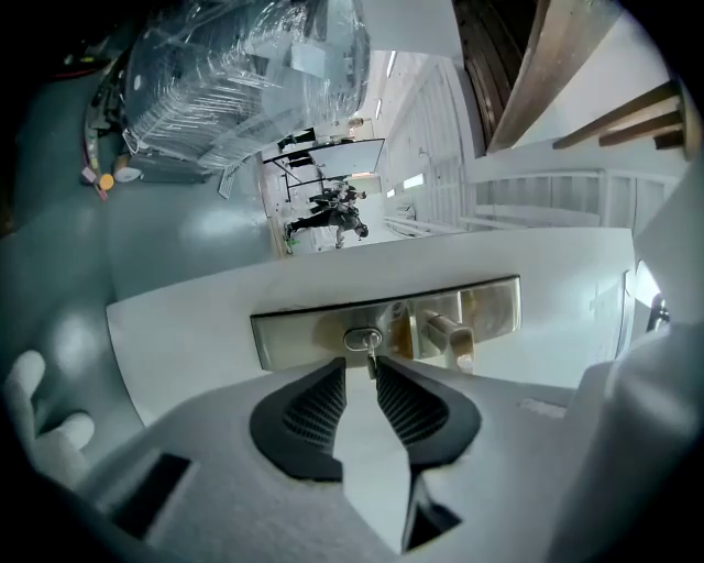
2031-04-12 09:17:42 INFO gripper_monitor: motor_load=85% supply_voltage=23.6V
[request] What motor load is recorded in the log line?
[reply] The recorded motor load is 85%.
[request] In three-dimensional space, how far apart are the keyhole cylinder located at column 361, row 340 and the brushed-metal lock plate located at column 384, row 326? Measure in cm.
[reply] 2.6
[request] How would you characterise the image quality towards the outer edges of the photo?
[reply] The wide-angle lens bends the scene, and the corners of the photo fade into black.
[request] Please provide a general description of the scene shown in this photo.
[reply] A gripper with black, ridged fingertips is positioned at a metal plate with a handle on the edge of a white door. Behind the door is a room with a shiny grey floor, a large object wrapped in clear plastic, and a person in dark clothing in the background. The view is rotated, so the room appears turned on its side.
